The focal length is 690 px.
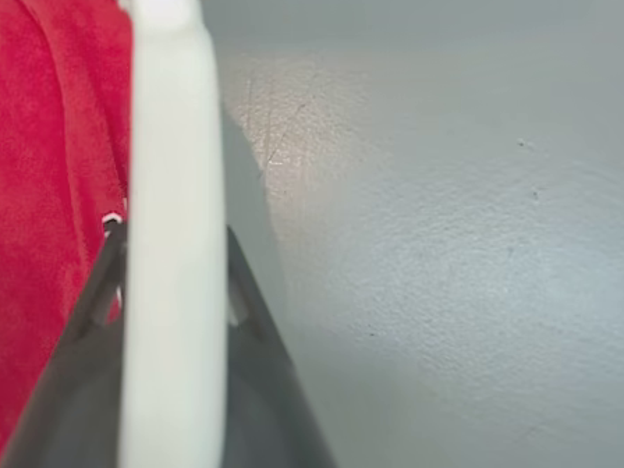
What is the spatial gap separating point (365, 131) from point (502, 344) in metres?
0.083

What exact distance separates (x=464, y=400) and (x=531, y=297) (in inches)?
1.55

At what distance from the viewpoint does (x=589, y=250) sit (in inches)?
9.23

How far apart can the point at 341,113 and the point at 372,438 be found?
109mm

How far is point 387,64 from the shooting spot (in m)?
0.243

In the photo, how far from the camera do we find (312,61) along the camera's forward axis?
0.796 feet

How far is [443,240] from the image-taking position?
23.6 centimetres

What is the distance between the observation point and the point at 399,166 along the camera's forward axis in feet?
0.784

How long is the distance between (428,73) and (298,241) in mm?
73

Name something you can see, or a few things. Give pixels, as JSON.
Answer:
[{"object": "white bar", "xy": [172, 127]}]

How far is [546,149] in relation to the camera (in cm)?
23.8

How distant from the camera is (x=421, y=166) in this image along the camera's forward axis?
0.784ft

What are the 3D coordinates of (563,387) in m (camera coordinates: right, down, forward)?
(0.077, 0.048, 0.230)

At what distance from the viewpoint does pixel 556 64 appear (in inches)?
9.45

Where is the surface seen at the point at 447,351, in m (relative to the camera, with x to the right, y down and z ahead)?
(0.043, 0.038, 0.232)
